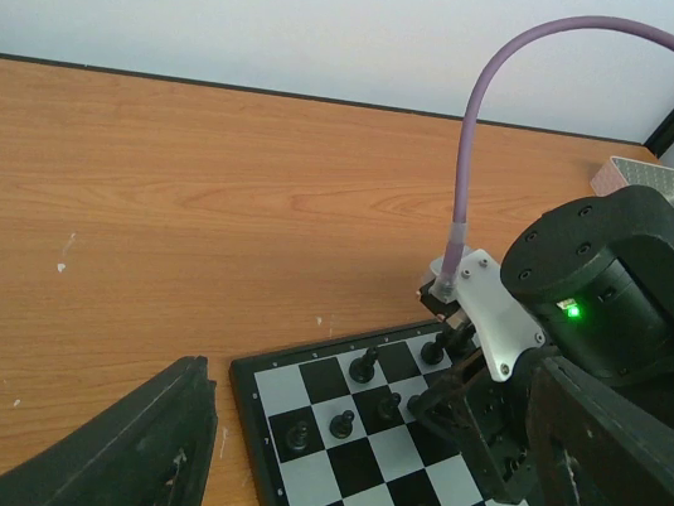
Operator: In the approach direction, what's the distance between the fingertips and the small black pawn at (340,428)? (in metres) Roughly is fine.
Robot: 0.17
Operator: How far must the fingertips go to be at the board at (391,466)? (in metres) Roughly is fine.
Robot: 0.28
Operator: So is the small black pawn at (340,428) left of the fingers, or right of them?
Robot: left
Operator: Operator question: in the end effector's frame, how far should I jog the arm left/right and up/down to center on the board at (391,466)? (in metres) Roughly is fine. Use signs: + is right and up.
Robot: [0.01, -0.23]
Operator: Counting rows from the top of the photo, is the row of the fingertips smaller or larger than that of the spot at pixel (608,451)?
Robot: smaller
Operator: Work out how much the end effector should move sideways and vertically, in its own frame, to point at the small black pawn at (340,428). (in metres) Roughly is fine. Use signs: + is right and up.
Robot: [-0.02, -0.20]
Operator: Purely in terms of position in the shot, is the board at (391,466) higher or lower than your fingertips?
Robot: lower
